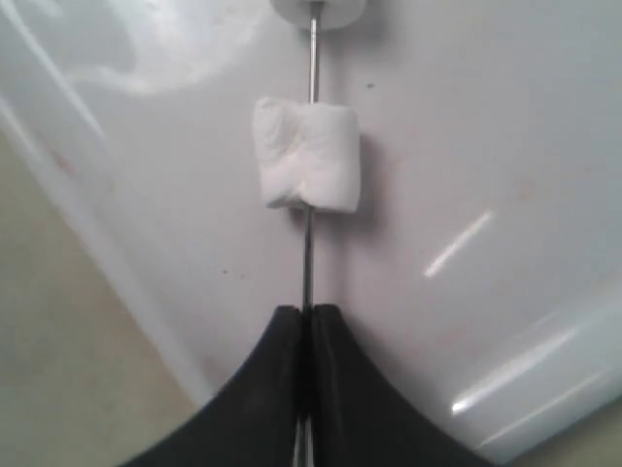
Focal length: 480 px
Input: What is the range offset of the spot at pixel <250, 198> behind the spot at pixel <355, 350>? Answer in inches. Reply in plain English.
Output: Roughly 1.3 inches farther from the camera.
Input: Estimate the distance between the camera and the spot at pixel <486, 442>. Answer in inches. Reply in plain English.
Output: About 4.5 inches from the camera.
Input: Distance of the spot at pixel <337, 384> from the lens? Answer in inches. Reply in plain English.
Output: Close to 3.2 inches.
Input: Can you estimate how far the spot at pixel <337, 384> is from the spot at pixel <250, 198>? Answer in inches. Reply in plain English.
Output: Close to 2.4 inches.
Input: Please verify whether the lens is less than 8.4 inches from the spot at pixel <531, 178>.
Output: yes
